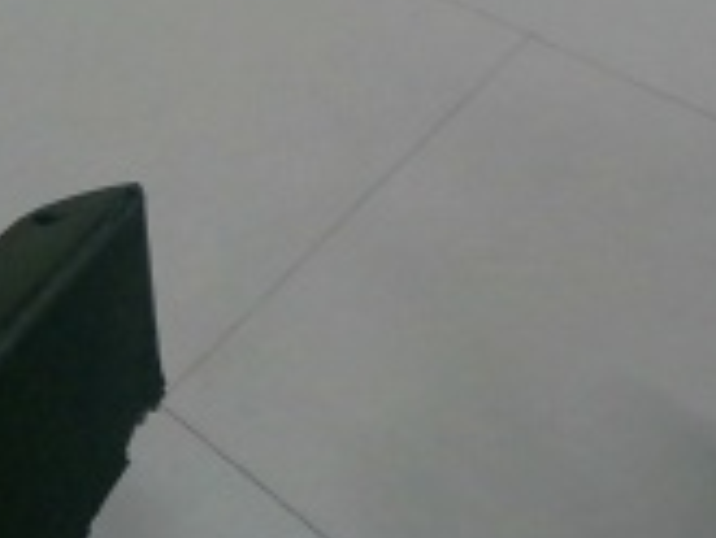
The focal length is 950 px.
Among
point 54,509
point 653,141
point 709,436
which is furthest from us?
point 653,141

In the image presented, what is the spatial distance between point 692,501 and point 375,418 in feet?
0.14

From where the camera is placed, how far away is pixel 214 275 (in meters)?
0.15

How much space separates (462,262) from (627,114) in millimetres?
41

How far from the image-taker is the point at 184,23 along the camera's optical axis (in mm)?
184

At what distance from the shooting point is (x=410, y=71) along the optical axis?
6.67 inches

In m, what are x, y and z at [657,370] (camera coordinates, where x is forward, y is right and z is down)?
(0.130, 0.042, 0.014)

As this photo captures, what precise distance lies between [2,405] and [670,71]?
0.426 feet

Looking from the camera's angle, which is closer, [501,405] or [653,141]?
[501,405]

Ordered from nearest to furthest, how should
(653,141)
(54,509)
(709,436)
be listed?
(54,509), (709,436), (653,141)

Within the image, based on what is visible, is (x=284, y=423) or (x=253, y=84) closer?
(x=284, y=423)

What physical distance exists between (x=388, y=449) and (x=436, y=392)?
0.01m

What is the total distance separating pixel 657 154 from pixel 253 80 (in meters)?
0.07

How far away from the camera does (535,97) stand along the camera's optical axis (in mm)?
162

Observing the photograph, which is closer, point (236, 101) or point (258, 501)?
point (258, 501)

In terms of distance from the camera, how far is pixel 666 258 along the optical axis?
0.14 meters

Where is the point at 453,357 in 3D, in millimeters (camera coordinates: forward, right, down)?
(135, 14, 13)

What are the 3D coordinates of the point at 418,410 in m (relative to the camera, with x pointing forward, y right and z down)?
(0.131, 0.009, 0.019)

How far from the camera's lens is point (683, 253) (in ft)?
0.46

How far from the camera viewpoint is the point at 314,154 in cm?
16.1

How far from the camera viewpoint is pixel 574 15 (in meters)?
0.17

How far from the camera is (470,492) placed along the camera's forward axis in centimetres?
12.4
